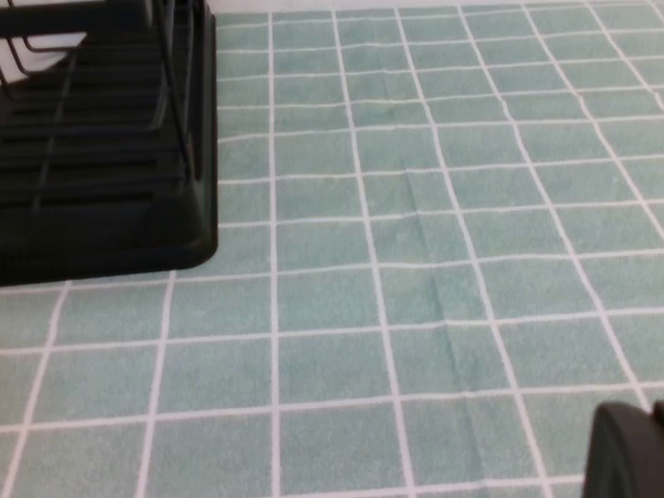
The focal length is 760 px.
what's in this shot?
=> A black slatted rack sits at the upper left of a pale green surface with a white grid pattern, with a dark object partly visible at the bottom right corner.
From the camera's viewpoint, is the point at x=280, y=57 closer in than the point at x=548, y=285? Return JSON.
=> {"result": false}
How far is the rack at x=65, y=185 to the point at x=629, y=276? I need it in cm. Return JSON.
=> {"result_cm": 28.3}
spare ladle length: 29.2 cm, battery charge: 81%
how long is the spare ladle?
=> The spare ladle is 29.2 cm long.
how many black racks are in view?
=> There is one black rack.
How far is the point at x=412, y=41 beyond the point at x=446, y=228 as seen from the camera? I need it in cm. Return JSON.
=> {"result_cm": 14.9}
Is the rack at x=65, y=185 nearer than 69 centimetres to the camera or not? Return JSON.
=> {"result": true}
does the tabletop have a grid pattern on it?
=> Yes, white grid lines.
